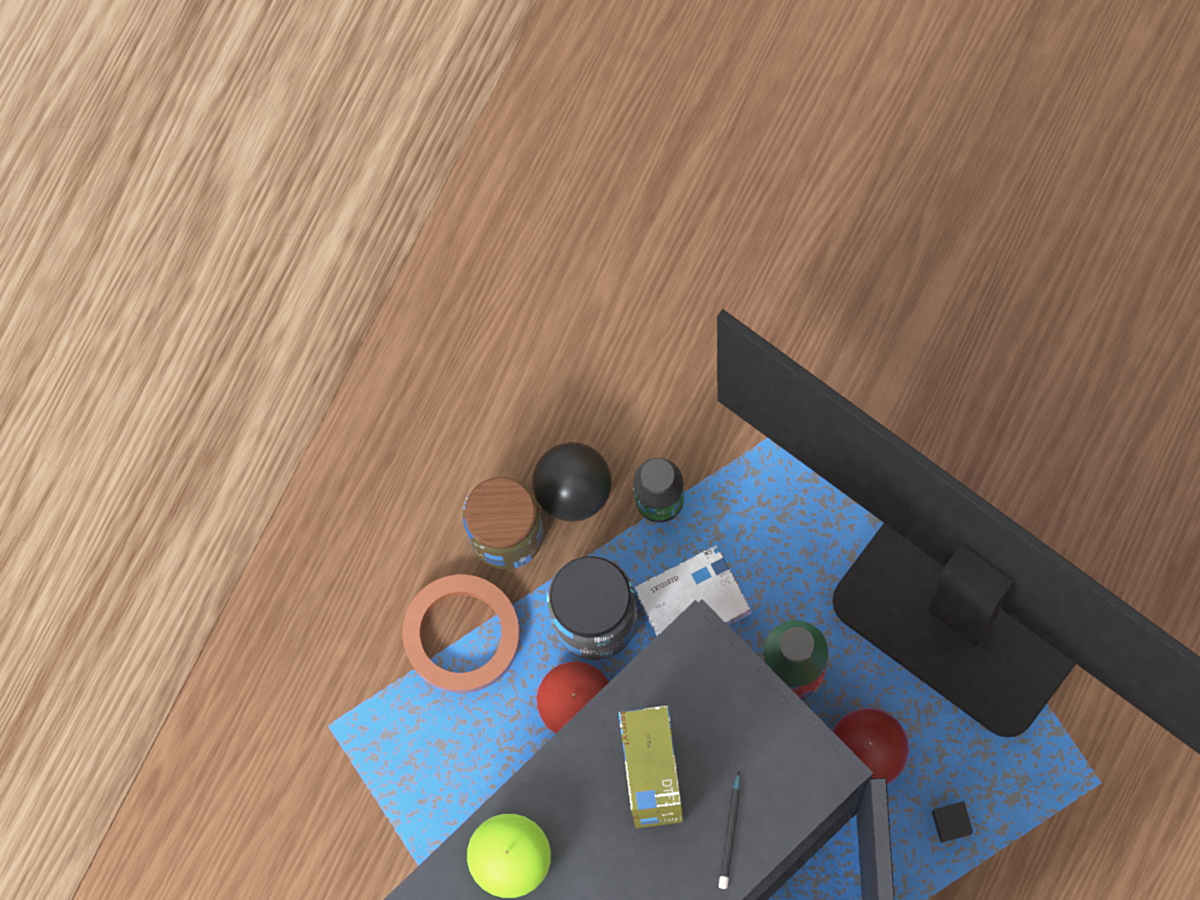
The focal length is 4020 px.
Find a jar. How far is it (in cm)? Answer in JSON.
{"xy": [503, 523], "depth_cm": 363.1}
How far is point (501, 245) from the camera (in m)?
3.804
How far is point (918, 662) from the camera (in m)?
3.709
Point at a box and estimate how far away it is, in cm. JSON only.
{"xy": [650, 766], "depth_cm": 320.1}
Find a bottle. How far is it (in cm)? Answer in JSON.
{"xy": [797, 656], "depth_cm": 353.7}
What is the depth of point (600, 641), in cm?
360.5
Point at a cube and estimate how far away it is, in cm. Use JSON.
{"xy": [952, 822], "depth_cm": 366.2}
